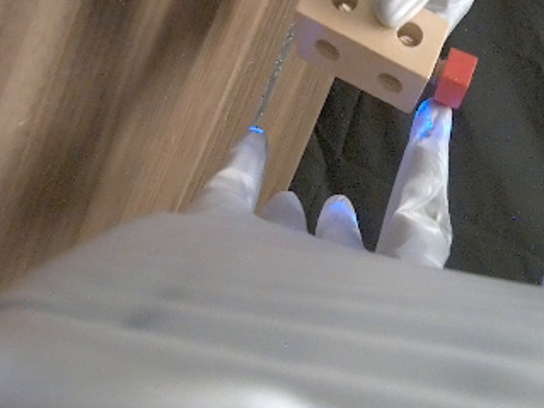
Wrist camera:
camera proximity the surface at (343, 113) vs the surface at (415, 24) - The surface at (415, 24).
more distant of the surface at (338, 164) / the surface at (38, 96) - The surface at (338, 164).
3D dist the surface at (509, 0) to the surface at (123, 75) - 64.2 cm.
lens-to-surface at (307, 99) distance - 56.4 cm.
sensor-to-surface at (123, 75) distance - 24.7 cm.
